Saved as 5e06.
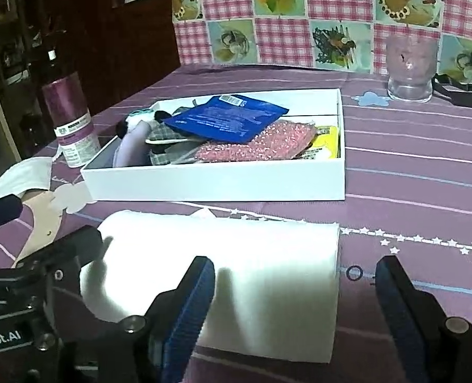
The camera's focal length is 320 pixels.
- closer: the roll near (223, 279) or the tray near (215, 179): The roll.
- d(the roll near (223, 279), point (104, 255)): 7.4 cm.
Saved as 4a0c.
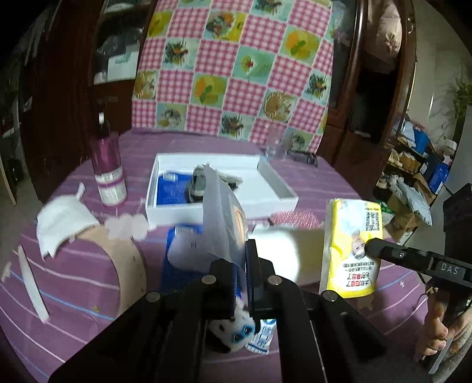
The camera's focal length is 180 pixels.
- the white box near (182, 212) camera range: 26.2 cm.
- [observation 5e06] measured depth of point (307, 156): 27.8 cm.
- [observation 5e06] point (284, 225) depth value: 15.9 cm.
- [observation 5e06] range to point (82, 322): 20.0 cm.
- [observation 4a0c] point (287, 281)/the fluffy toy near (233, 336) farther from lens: The fluffy toy near (233, 336).
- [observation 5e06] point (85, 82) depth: 106.9 cm.
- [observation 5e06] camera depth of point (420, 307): 7.5 cm.
